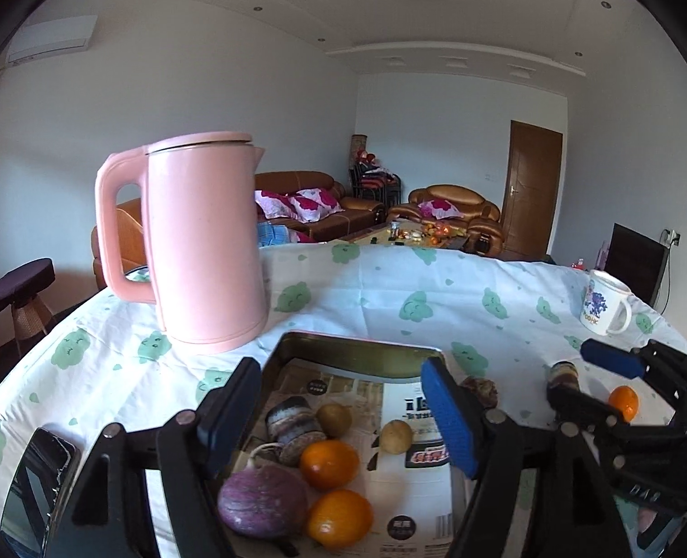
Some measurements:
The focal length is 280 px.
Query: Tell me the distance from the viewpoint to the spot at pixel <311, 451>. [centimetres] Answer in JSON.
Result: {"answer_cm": 14.7}
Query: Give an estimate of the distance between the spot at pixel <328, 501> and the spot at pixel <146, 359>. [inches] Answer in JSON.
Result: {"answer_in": 9.8}
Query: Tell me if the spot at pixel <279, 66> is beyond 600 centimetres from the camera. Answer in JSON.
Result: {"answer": false}
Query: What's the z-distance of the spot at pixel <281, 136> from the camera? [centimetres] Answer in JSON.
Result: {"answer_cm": 298.6}
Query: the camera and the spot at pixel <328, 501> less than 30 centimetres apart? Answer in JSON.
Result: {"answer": true}
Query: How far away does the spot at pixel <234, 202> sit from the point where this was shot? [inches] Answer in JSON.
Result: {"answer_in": 9.7}
